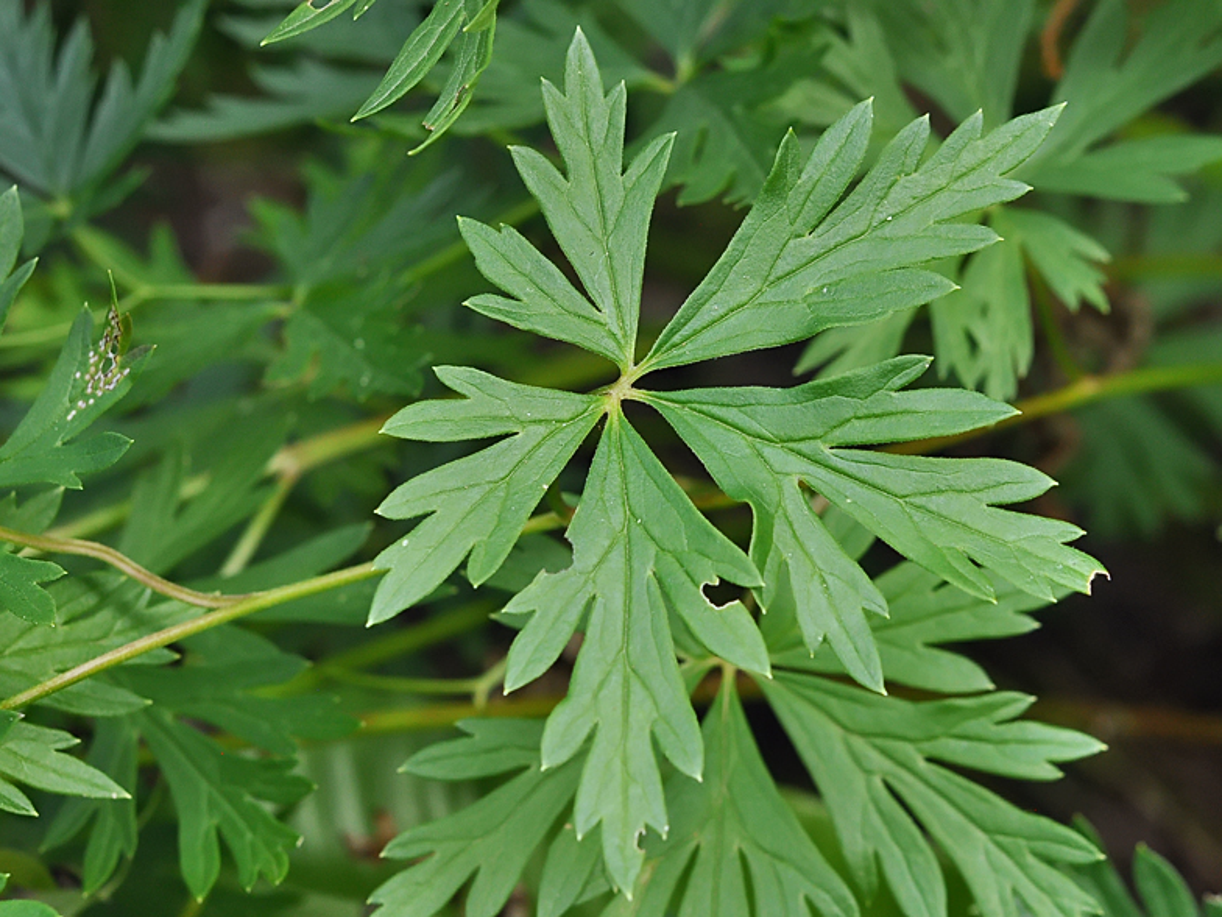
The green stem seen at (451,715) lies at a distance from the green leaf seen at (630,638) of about 8 cm.
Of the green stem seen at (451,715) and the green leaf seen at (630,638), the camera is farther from the green stem.
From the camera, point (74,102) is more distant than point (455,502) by 9 cm.
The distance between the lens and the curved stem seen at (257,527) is 26 cm.
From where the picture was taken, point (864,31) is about 25 cm away.
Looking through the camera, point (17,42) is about 27 cm away.
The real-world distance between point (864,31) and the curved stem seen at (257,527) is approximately 12 cm.
